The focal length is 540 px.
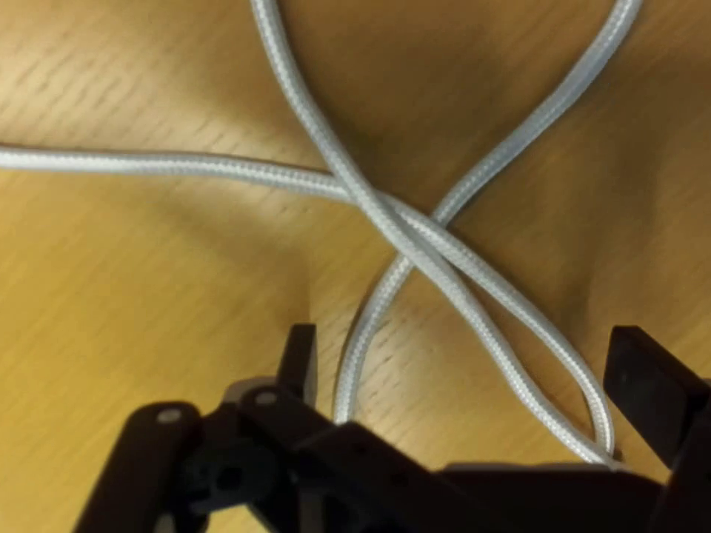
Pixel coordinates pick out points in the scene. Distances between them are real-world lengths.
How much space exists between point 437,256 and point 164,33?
0.101 metres

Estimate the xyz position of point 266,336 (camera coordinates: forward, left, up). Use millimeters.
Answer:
(174, 28, -22)

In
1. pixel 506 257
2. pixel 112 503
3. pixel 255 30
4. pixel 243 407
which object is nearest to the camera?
pixel 112 503

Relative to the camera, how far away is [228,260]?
166mm

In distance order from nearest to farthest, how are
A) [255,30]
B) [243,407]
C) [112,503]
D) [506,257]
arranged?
1. [112,503]
2. [243,407]
3. [255,30]
4. [506,257]

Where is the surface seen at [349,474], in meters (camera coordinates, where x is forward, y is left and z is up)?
(0.085, 0.001, -0.033)

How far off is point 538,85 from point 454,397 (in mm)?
103

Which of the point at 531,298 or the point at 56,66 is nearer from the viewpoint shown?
the point at 56,66

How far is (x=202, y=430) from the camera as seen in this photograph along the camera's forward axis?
110 mm

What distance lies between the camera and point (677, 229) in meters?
0.175

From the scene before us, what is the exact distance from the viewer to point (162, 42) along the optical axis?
0.150m

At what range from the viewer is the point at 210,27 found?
5.87 inches

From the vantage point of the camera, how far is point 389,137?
0.526 ft

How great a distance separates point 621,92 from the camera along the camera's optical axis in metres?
0.162

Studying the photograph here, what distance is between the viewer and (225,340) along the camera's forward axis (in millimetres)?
173

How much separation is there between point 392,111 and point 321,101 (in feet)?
0.068

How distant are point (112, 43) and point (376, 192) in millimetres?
84

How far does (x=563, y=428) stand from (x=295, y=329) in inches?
4.02

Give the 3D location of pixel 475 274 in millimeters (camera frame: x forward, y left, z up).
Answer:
(170, -38, -2)

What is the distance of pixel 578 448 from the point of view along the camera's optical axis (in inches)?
7.37

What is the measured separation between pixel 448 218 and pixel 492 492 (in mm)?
94

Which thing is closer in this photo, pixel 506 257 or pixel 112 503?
pixel 112 503

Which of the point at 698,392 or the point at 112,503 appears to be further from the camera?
the point at 698,392
